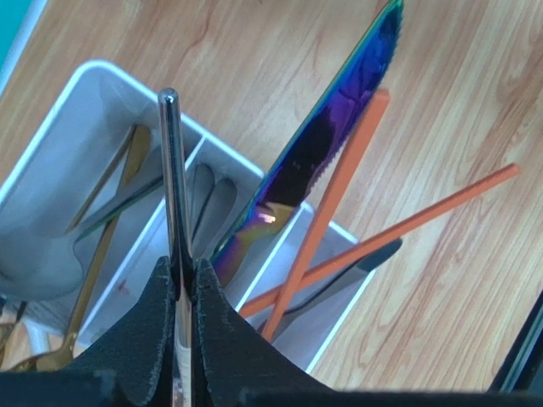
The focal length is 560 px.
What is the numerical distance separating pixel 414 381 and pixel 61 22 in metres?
0.298

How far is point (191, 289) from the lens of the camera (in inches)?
4.87

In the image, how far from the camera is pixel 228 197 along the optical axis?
0.308m

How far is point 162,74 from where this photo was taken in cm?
32.0

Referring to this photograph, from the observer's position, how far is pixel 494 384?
351 millimetres

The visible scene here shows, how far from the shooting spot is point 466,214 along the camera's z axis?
1.138 ft

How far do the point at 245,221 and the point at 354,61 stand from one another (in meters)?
0.088

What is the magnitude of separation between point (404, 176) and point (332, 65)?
0.078 m

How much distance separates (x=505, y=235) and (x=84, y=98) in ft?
0.858

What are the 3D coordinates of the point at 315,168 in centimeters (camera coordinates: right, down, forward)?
(1.6, -1.3, 21.7)

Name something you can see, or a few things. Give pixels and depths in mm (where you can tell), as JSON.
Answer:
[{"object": "spoons", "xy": [103, 220], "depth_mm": 247}, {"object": "silver utensil", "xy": [173, 174]}, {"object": "tray", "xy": [47, 143], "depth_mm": 189}]

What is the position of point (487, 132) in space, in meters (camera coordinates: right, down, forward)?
(0.125, -0.042, 0.348)

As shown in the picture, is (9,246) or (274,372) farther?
(9,246)

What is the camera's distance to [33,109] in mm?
310

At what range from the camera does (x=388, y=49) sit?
0.182 m

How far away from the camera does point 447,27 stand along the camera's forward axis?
0.344m

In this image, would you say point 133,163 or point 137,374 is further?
point 133,163

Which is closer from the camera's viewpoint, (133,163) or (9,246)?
(9,246)
